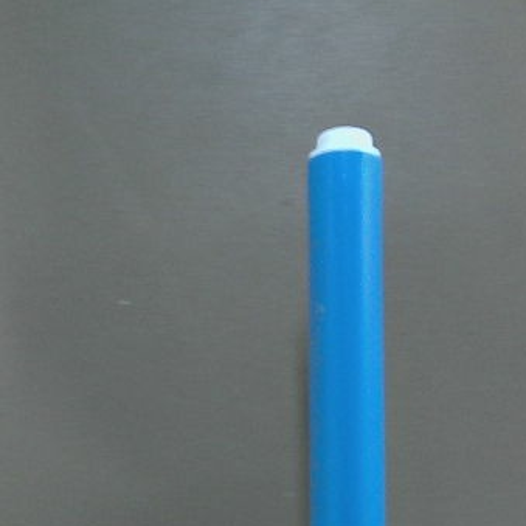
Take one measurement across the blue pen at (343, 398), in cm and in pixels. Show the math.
Real size ≈ 1.3 cm
Edges: (311, 399), (383, 398)
Size in the image = √((383 − 311)² + (399 − 398)²) = 72 px
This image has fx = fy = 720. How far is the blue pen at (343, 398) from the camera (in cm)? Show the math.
Depth = focal length × real size / size in the image = 720 × 1.3 / 72 = 13.0 cm
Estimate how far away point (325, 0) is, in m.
0.234
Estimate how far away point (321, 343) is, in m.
0.132
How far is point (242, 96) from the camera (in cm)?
23.1
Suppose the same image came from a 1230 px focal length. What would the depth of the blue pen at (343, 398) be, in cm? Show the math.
Depth = focal length × real size / size in the image = 1230 × 1.3 / 72 = 22.2 cm
